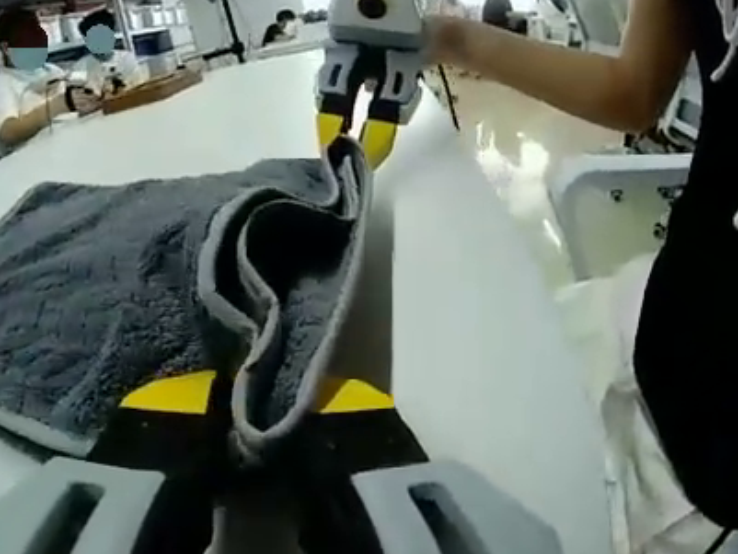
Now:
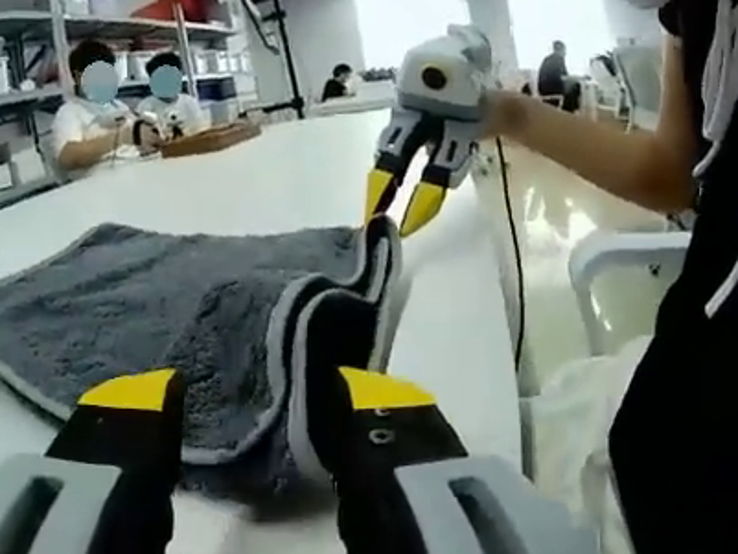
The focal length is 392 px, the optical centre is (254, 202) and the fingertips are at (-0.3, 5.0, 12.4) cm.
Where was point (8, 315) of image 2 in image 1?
out of view
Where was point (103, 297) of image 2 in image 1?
[44, 266]
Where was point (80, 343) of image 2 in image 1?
[21, 326]
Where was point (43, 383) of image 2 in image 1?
out of view
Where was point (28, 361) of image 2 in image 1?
out of view
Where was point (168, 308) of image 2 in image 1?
[119, 269]
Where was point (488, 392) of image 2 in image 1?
[502, 323]
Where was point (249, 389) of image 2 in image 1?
[224, 352]
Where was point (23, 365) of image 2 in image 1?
out of view
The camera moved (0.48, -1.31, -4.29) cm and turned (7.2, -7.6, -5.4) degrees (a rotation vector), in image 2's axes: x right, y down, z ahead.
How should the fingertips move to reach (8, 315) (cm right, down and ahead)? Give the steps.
Same point in image 1: out of view, so can't triangulate
Estimated depth: about 25.3 cm
Right of the camera: about -19.3 cm
Down from the camera: about 8.9 cm
Offset = (right, down, depth) - fingertips = (-19.3, 8.9, 25.3) - (-0.3, 5.0, 12.4) = (-19.0, 3.9, 12.9) cm
Would the fingertips close on that exact spot? no
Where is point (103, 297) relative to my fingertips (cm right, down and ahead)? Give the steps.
Same point in image 1: (44, 266)
Lens distortion: too large to triangulate
Estimated depth: about 27.7 cm
Right of the camera: about -11.5 cm
Down from the camera: about 7.3 cm
Offset = (right, down, depth) - fingertips = (-11.5, 7.3, 27.7) - (-0.3, 5.0, 12.4) = (-11.2, 2.3, 15.3) cm
Would the fingertips close on that exact spot? no
